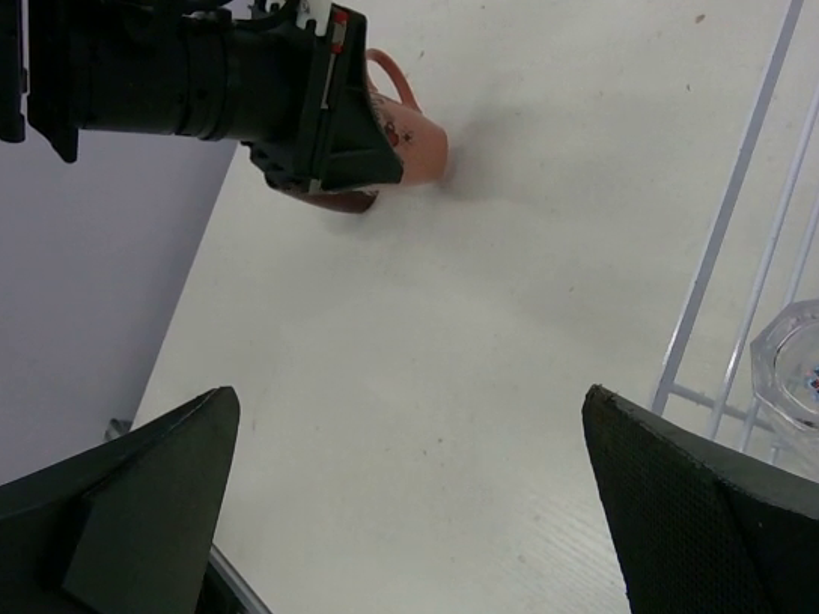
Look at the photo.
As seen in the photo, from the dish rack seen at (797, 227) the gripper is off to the left.
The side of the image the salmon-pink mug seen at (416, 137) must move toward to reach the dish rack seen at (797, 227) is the right.
